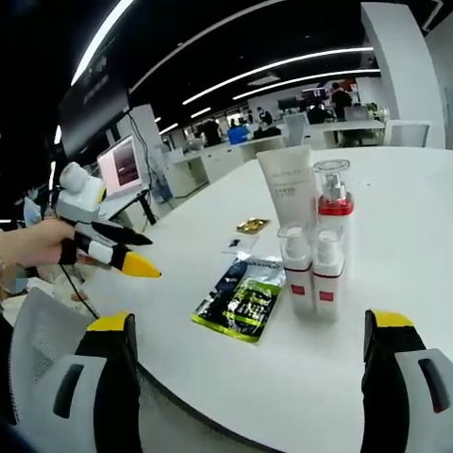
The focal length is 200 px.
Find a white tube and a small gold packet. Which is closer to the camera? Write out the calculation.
White tube: pixel (286, 167), depth ≈ 20.3 cm
Small gold packet: pixel (253, 226), depth ≈ 47.4 cm
Depths: 20.3 < 47.4
Closer: white tube
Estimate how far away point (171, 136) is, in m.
5.030
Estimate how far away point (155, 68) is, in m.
2.426
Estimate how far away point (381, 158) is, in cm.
67.3
